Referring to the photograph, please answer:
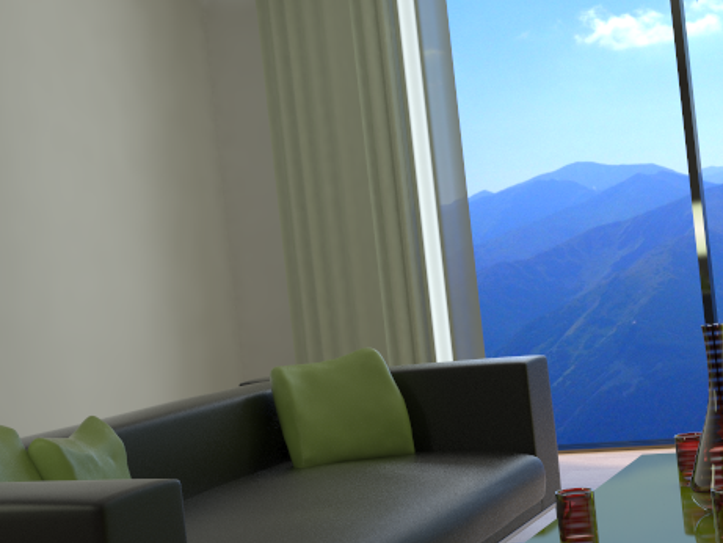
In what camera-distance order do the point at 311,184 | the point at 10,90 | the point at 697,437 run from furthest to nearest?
the point at 311,184 → the point at 10,90 → the point at 697,437

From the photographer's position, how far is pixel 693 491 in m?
2.95

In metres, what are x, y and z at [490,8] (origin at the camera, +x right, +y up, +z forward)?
(1.16, 2.37, 12.59)

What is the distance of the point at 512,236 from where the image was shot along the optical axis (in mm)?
12571

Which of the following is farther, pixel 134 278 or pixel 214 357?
pixel 214 357

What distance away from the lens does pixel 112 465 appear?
3257 millimetres

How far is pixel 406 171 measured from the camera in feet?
22.3

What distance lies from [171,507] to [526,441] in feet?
6.94

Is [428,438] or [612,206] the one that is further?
[612,206]

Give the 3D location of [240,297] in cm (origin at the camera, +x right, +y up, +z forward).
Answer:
(-63, -14, 729)

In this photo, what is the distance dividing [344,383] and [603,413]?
338 inches

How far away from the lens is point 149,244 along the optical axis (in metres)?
6.60

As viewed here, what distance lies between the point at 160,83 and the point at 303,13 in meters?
0.79

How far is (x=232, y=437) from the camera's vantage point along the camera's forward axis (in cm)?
409

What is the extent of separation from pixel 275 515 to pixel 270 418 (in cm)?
94

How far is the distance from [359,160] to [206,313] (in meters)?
1.10

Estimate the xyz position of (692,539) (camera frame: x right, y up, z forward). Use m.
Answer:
(0.65, -0.52, 2.71)

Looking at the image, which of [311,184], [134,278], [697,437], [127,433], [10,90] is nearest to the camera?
[697,437]

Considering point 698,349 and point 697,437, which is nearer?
point 697,437

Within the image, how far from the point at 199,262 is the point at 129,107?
0.90 meters

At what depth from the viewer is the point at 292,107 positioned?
7.02 meters

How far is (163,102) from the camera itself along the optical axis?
6855 mm

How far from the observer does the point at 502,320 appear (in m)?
12.5
